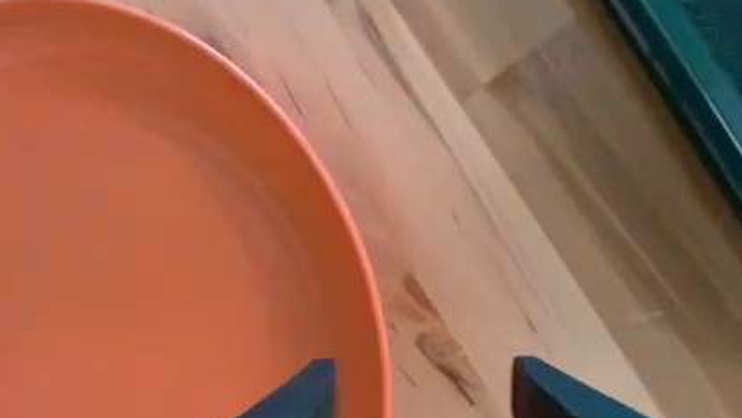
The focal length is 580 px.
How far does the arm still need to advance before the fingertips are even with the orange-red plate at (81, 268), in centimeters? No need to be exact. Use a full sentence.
The forward offset of the orange-red plate at (81, 268) from the gripper's fingertips along the gripper's pointing direction is 12cm.

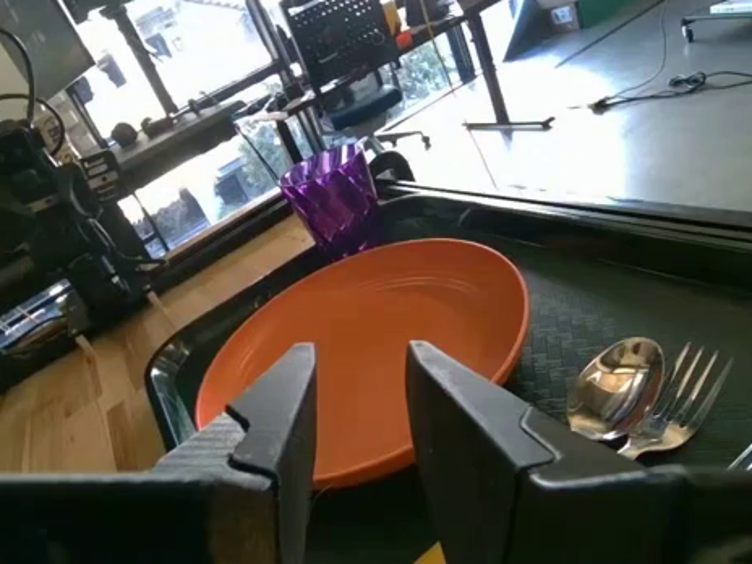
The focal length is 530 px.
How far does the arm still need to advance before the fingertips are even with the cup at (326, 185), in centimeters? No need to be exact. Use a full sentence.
The forward offset of the cup at (326, 185) from the gripper's fingertips along the gripper's pointing direction is 40cm.

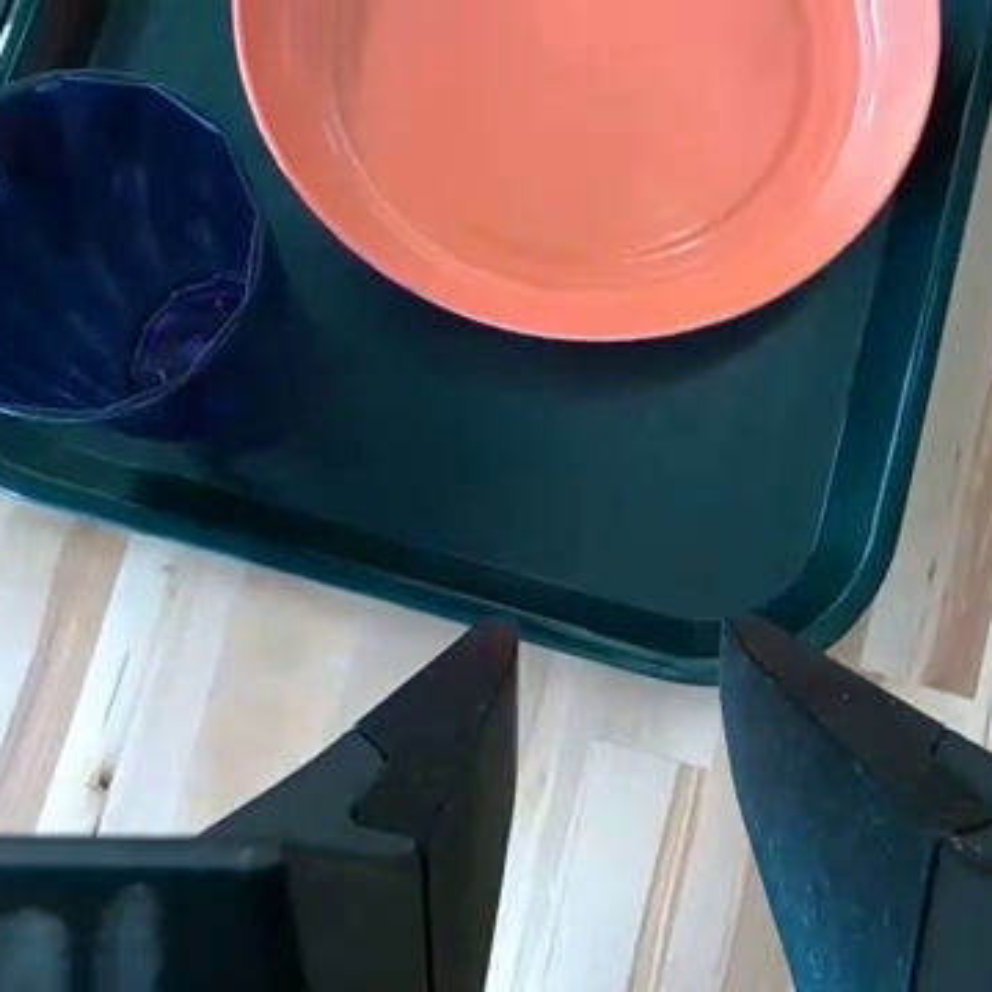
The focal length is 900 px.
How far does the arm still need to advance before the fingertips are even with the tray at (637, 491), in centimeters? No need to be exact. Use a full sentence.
The forward offset of the tray at (637, 491) from the gripper's fingertips along the gripper's pointing direction is 21cm.

